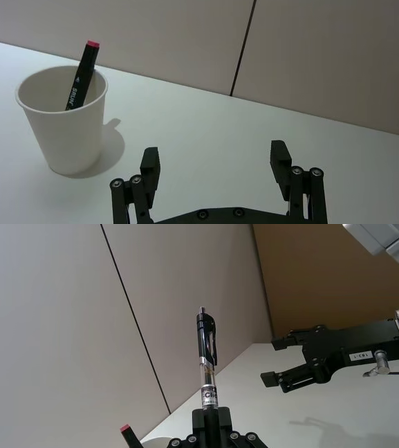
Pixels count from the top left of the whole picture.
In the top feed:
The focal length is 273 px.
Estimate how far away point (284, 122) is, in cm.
49.1
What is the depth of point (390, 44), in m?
0.425
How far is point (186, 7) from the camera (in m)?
0.448
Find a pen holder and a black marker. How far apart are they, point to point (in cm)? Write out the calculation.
Pen holder: at (64, 121), depth ~ 27.6 cm
Black marker: at (80, 78), depth ~ 31.4 cm
Offset in the image plane ~ 4.3 cm
Depth offset = 31.4 - 27.6 = 3.8 cm
Distance = sqrt(offset in the image plane**2 + depth offset**2) = sqrt(4.3**2 + 3.8**2) = 5.7 cm
